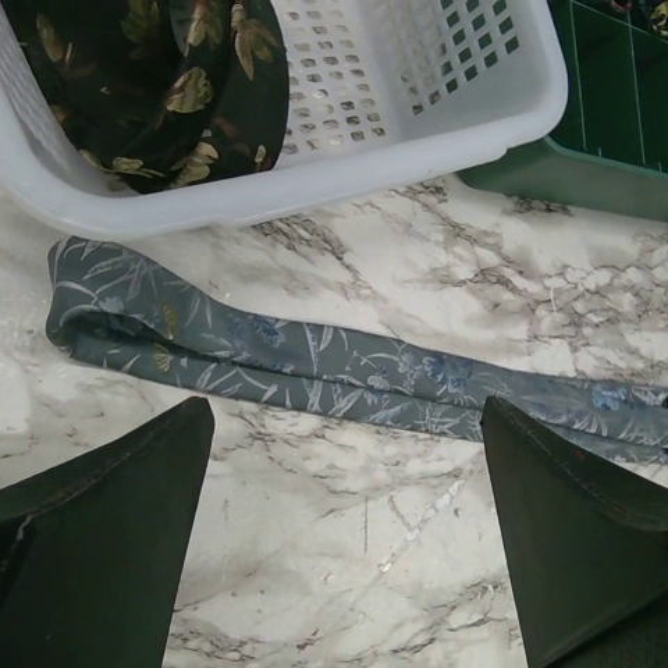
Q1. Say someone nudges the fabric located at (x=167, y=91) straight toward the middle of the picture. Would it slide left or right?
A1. Right

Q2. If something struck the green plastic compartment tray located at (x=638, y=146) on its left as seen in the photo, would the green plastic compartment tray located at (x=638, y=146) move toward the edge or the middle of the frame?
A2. The edge

